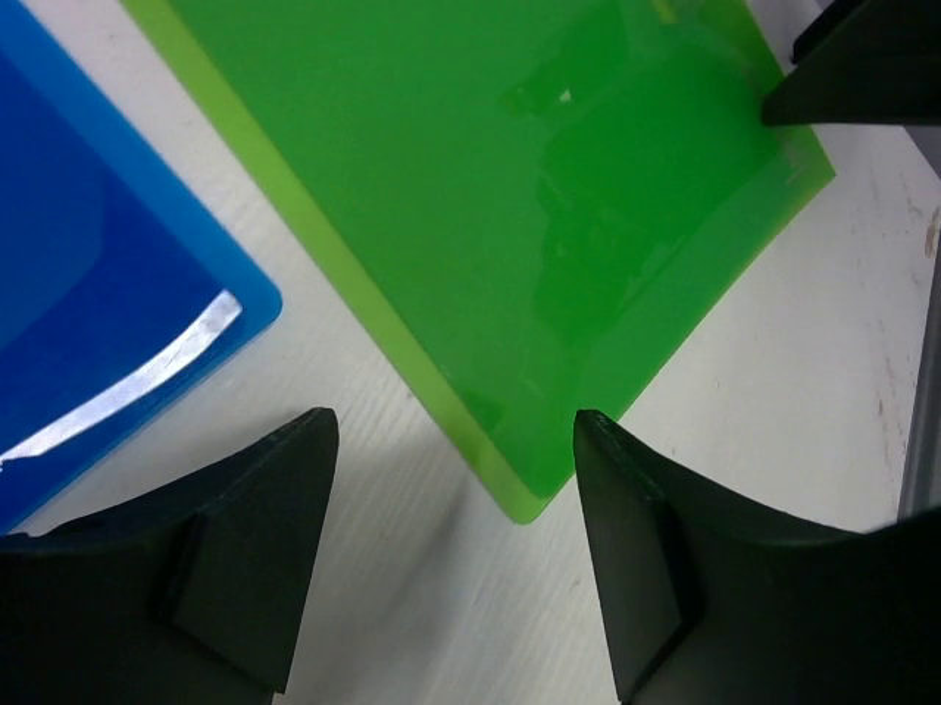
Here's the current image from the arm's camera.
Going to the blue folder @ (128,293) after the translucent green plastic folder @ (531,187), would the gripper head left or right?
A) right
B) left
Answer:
B)
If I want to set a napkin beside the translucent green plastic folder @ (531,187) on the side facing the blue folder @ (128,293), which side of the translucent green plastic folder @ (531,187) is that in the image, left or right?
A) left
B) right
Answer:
A)
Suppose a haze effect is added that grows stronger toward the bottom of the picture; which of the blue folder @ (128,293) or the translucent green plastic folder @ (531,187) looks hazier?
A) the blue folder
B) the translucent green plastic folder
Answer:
A)
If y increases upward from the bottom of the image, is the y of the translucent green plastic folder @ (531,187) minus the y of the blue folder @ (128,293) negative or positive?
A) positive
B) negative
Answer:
A)
